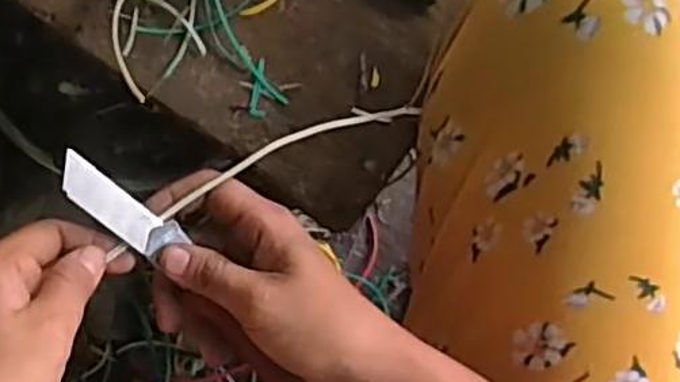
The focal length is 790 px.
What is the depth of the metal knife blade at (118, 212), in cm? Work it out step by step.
Edge pixels: (64, 158), (187, 244)
Physical span ≈ 7.1 cm
Span in pixels = √((187 − 64)² + (244 − 158)²) = 150 px
Distance = focal length × physical span ÷ span in pixels = 790 × 7.1 ÷ 150 = 37.4 cm
